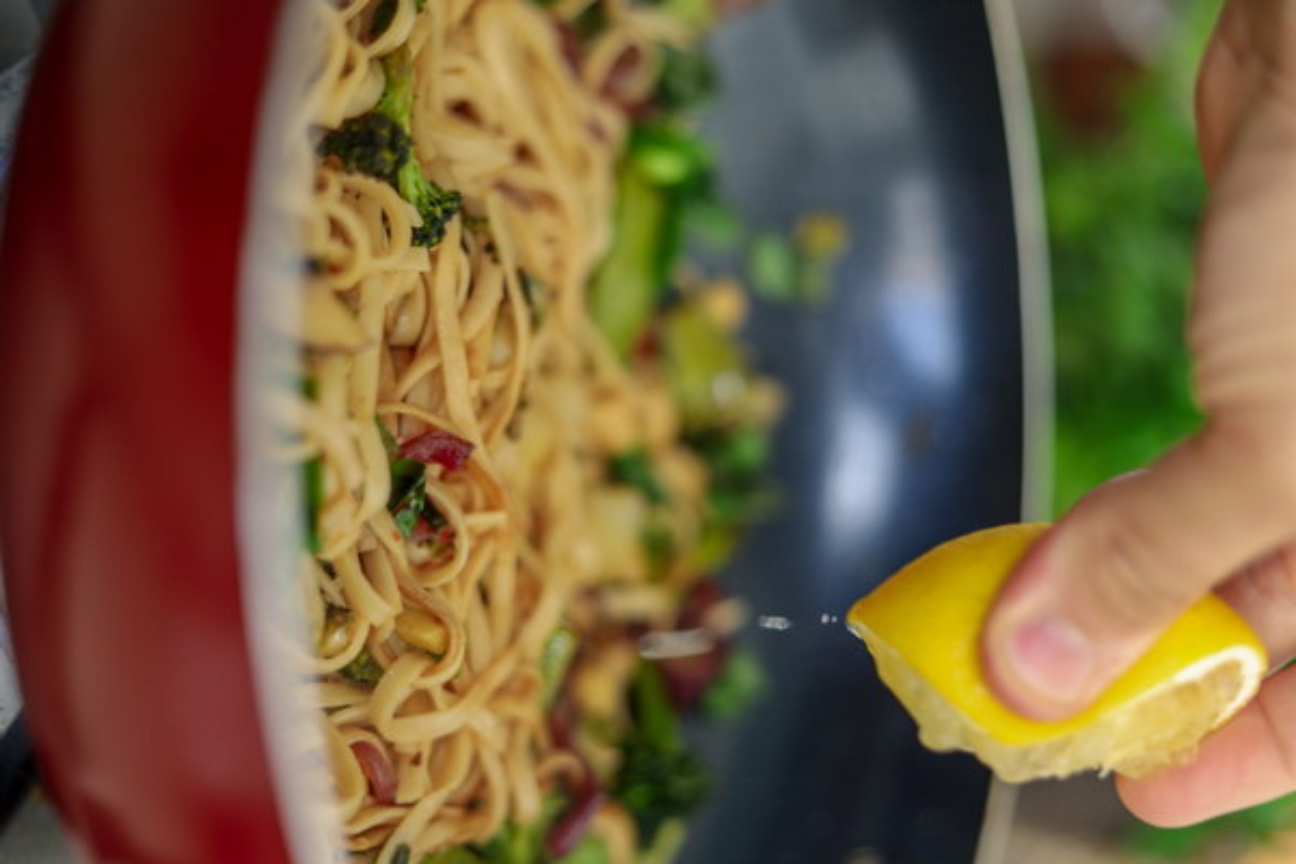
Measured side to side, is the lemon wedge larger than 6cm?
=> no
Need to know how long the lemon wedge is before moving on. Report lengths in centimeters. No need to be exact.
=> about 6cm
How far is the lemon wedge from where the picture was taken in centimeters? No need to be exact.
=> about 30cm
